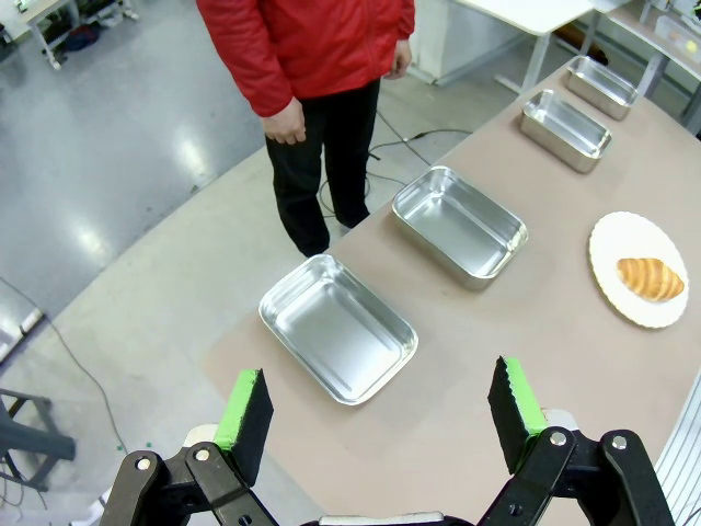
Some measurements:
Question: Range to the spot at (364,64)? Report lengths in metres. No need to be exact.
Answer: 0.78

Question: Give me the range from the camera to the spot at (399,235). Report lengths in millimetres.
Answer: 600

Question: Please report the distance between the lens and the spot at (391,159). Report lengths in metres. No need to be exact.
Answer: 1.86

